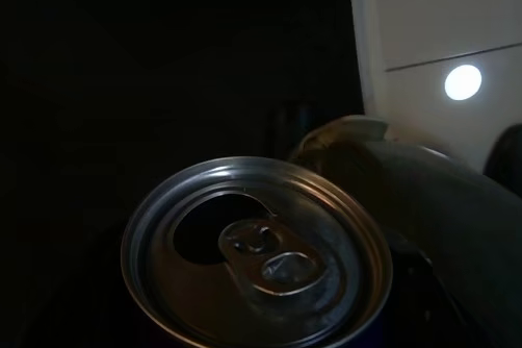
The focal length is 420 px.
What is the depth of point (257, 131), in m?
0.545
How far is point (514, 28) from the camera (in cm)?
52.1
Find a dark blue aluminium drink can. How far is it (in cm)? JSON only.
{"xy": [256, 269], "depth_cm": 7.3}
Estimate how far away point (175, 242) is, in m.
0.080
